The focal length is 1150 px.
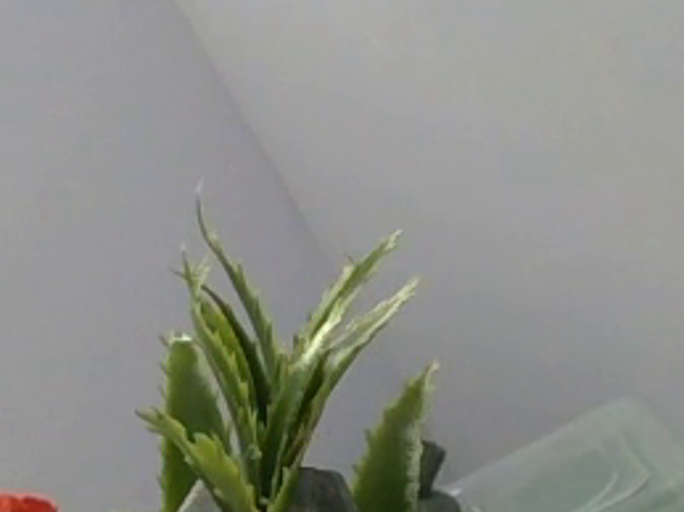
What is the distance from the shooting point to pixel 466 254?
86.0cm

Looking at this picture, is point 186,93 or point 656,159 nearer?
point 656,159

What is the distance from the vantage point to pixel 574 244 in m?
0.784

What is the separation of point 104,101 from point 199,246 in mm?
134

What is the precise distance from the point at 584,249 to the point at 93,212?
36.6cm

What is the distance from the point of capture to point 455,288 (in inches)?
34.83

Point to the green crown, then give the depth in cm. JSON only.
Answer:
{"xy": [260, 415], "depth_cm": 13.6}

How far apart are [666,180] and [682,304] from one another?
0.284 ft

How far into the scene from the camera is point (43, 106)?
875 mm

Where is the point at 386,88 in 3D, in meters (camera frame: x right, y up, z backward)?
(0.032, 0.120, -0.845)

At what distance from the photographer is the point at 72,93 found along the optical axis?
0.890 m

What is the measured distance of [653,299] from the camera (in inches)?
29.78

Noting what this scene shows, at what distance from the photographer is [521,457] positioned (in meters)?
0.732

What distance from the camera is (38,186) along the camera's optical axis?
857 mm

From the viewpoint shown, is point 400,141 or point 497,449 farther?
point 497,449

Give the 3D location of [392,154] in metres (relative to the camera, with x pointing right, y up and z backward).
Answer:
(0.037, 0.075, -0.870)

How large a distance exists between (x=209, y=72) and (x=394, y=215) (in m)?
0.199
